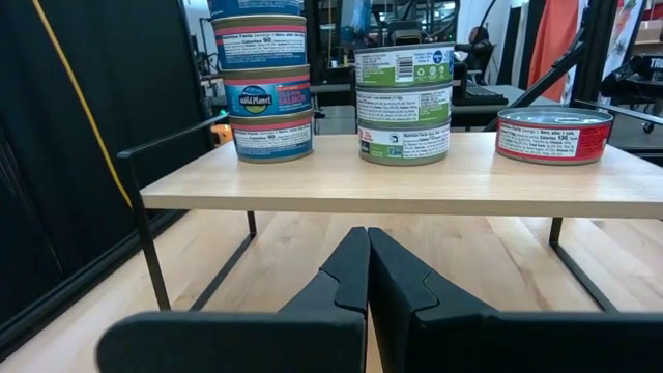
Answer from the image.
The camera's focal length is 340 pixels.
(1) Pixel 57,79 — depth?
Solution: Roughly 1409 mm from the viewpoint.
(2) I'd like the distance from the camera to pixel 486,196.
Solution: Depth: 234 mm.
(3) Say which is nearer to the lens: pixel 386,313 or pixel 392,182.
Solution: The nearer one is pixel 386,313.
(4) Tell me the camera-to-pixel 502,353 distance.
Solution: It's roughly 36 mm from the lens.
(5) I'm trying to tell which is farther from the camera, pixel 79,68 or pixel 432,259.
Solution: Looks like pixel 79,68.
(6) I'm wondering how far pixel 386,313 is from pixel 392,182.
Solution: approx 192 mm
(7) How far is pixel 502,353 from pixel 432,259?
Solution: Just about 405 mm.
